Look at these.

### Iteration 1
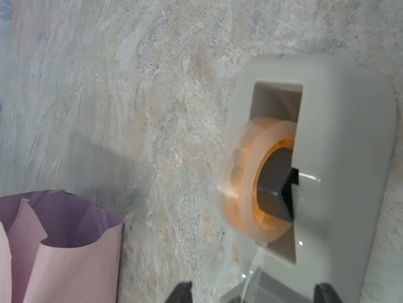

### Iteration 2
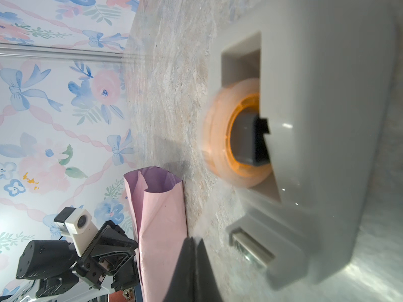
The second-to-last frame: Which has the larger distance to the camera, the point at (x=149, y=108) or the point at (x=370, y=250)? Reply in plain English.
The point at (x=149, y=108) is more distant.
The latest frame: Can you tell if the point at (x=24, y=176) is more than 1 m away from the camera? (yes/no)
No.
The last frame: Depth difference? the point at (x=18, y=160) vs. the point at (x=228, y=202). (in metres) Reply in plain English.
Roughly 0.45 m.
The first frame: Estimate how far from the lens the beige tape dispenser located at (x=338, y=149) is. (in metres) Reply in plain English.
It's 0.09 m away.
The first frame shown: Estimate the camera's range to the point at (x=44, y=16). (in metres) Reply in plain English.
The point at (x=44, y=16) sits about 0.52 m away.
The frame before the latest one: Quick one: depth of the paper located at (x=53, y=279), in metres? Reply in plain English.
Depth: 0.25 m.
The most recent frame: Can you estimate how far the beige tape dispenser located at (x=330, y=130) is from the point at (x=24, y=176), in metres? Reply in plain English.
Roughly 0.96 m in a straight line.
